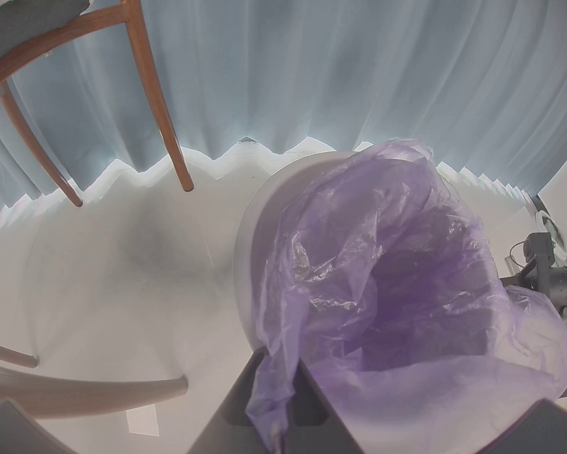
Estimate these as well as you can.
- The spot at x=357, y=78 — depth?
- 41.1cm
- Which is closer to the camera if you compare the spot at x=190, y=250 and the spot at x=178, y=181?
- the spot at x=190, y=250
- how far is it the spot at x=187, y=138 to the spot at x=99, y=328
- 51.6cm
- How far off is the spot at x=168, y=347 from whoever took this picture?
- 27.2cm
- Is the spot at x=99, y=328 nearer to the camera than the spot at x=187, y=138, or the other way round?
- the spot at x=99, y=328
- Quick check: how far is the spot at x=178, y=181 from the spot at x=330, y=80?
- 48.4cm
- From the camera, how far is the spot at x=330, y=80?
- 44.8cm
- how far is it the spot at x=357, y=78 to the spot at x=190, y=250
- 56.5cm
